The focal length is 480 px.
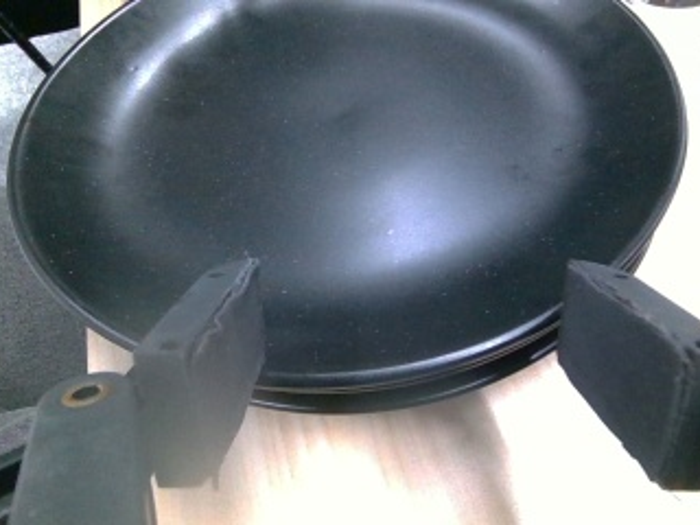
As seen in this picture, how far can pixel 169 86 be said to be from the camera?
20.8cm

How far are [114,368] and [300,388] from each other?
0.095 metres

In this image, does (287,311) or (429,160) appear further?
(429,160)

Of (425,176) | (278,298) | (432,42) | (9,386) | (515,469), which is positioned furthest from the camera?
(9,386)

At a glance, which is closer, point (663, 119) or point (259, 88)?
point (663, 119)

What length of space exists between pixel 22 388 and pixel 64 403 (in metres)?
0.274

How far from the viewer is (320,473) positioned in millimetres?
136

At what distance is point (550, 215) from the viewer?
153 millimetres

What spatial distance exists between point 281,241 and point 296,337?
4.7cm

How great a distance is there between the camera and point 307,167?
0.184 m

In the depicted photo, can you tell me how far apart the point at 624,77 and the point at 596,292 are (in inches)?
4.73

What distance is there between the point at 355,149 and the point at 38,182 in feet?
0.365

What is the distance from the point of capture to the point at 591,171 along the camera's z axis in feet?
0.510

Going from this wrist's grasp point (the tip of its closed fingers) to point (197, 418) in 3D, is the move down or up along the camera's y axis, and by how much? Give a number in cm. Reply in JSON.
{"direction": "down", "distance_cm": 1.6}

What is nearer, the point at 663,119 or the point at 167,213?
the point at 663,119

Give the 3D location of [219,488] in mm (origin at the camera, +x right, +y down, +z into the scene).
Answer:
(-37, 65, 137)

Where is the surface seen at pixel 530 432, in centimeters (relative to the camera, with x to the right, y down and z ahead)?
(5.2, 4.9, 13.5)

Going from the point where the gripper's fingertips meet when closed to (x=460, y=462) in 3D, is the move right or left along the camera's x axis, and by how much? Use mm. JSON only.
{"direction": "right", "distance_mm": 18}

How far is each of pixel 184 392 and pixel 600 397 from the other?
0.070 metres

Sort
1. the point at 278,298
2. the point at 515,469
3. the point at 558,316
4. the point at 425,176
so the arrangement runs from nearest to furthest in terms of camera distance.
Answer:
the point at 558,316 < the point at 515,469 < the point at 278,298 < the point at 425,176

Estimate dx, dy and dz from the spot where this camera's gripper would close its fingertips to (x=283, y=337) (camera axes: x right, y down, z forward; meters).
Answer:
(-0.032, 0.015, 0.021)

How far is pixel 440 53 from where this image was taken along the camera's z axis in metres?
0.202

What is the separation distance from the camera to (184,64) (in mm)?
213

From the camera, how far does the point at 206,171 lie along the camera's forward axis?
188 millimetres

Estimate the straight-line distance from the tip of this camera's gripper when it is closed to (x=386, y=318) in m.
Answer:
0.025

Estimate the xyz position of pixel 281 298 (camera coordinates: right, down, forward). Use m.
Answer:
(-0.022, 0.011, 0.153)

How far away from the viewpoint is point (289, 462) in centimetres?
13.9
